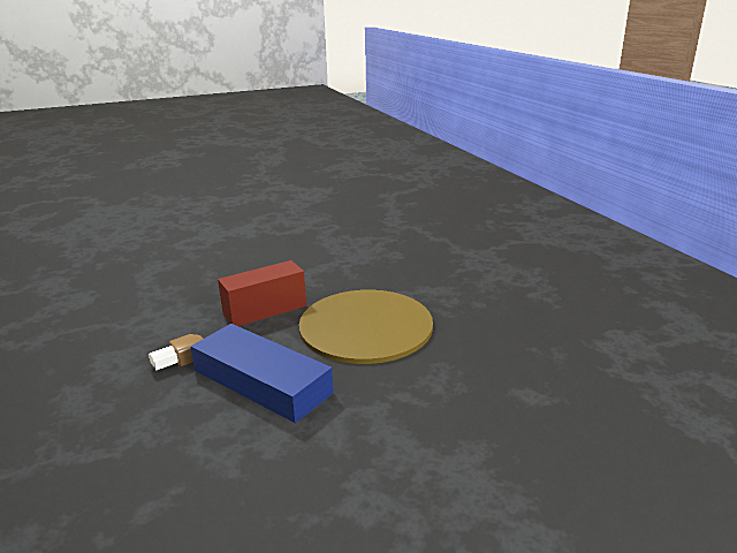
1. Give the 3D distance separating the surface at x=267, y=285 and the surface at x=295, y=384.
about 0.12 meters
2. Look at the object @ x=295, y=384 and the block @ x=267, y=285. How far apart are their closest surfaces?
about 0.03 meters
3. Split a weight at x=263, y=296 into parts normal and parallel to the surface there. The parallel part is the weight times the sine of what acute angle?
about 90 degrees
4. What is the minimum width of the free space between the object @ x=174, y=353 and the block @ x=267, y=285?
about 0.03 meters
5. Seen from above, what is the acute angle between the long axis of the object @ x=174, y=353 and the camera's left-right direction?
about 36 degrees
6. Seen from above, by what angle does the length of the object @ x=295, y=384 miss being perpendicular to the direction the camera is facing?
about 37 degrees
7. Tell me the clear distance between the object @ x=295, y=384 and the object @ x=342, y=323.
about 0.03 meters
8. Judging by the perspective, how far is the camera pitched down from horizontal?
about 27 degrees
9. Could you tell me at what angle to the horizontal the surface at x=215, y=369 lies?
about 90 degrees
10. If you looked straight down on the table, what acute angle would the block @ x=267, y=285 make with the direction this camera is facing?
about 60 degrees
